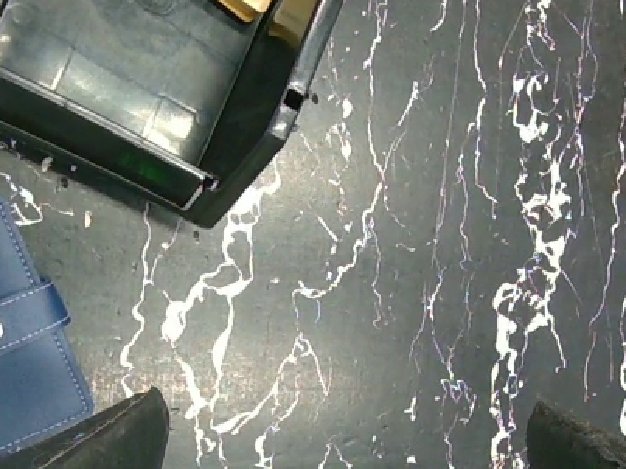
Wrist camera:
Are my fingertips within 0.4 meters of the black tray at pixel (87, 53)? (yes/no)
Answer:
Yes
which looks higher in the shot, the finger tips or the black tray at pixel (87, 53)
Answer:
The black tray at pixel (87, 53)
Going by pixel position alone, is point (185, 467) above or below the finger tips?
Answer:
Below
